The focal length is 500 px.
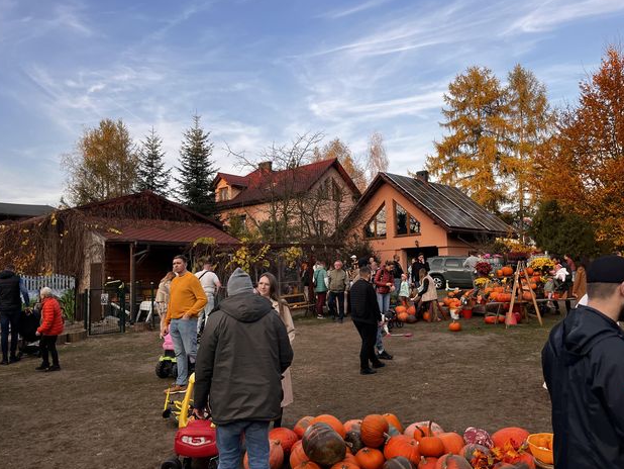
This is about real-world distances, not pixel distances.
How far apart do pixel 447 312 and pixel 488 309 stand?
1.26 metres

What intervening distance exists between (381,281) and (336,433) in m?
8.08

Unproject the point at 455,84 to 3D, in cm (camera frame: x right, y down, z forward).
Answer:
(1110, -1157, 3861)

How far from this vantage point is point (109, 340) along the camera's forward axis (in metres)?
13.2

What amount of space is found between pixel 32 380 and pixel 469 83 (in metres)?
36.8

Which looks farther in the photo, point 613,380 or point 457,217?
point 457,217

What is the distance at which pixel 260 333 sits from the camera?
354cm

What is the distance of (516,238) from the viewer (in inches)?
1265

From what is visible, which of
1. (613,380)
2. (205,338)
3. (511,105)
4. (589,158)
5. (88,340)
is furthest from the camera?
(511,105)

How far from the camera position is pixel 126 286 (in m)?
19.4

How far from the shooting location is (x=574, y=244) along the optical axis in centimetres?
2254

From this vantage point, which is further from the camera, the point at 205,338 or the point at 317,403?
the point at 317,403

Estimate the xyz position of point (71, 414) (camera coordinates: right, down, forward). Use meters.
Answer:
(-3.22, 2.41, 6.66)

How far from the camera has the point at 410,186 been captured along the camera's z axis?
3381 centimetres

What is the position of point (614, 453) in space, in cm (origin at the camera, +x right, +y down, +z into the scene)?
(123, 89, 206)

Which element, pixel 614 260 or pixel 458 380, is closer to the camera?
pixel 614 260

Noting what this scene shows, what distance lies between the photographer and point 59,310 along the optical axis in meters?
9.18

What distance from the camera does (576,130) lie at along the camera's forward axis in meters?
24.3

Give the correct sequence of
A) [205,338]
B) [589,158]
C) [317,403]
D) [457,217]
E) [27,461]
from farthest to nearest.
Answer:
[457,217] → [589,158] → [317,403] → [27,461] → [205,338]

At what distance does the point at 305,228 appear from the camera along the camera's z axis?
28.4 metres

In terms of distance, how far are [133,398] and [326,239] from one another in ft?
71.7

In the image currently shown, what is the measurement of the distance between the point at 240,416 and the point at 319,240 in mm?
23827

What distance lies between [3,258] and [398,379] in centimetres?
1817
